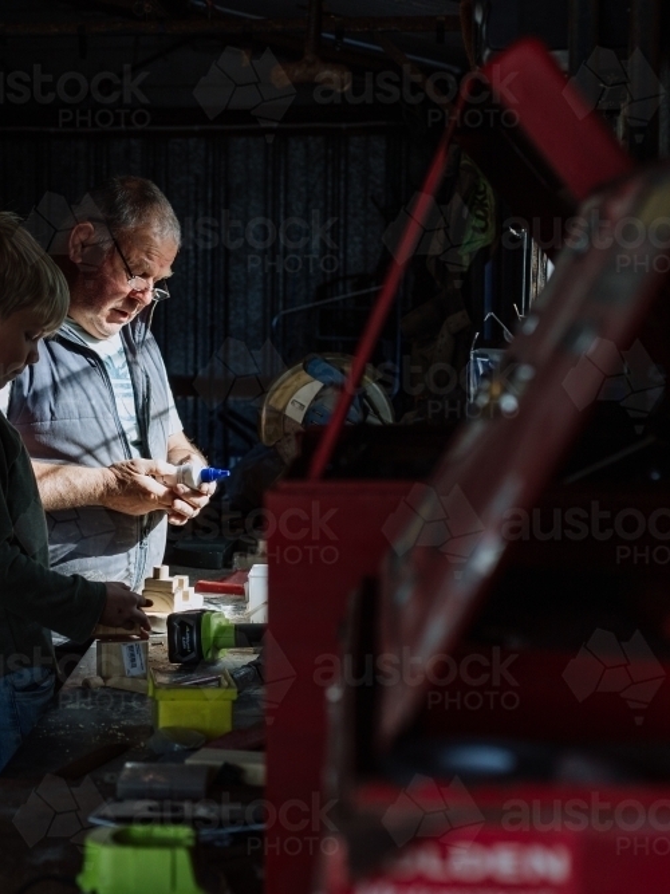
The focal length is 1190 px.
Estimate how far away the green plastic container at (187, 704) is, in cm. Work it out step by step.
Edges: (149, 692), (237, 692)
Physical size across the view ≈ 14.2 cm
Size in pixels = 237 − 149 = 88 px
Depth = focal length × physical size ÷ size in pixels = 1190 × 14.2 ÷ 88 = 192.0 cm
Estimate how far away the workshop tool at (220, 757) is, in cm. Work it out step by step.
Edges: (184, 762), (266, 768)
Physical size across the view ≈ 11.6 cm
Size in pixels = √((266 − 184)² + (768 − 762)²) = 82 px
Depth = focal length × physical size ÷ size in pixels = 1190 × 11.6 ÷ 82 = 168.3 cm
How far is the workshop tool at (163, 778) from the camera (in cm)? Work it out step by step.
Edges: (117, 780), (209, 781)
Physical size across the view ≈ 12.3 cm
Size in pixels = √((209 − 117)² + (781 − 780)²) = 92 px
Depth = focal length × physical size ÷ size in pixels = 1190 × 12.3 ÷ 92 = 159.1 cm
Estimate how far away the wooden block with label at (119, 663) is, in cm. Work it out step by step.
Edges: (135, 640), (135, 693)
Physical size across the view ≈ 10.1 cm
Size in pixels = 693 − 640 = 53 px
Depth = focal length × physical size ÷ size in pixels = 1190 × 10.1 ÷ 53 = 226.8 cm
